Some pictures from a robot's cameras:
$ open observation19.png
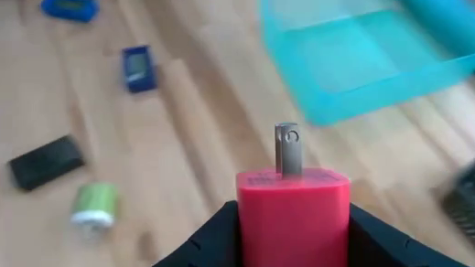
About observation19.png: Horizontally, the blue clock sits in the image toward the left.
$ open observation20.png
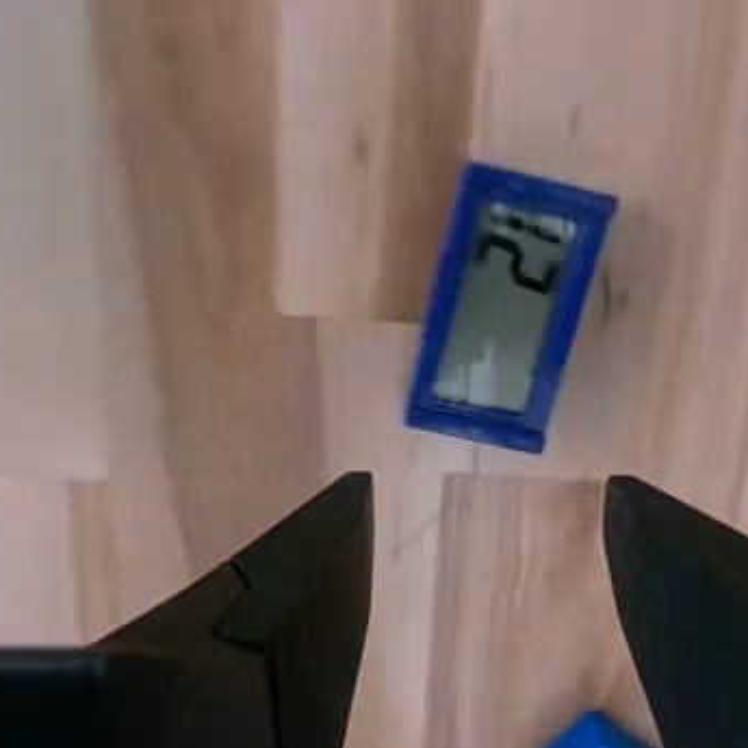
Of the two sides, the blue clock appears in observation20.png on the right.
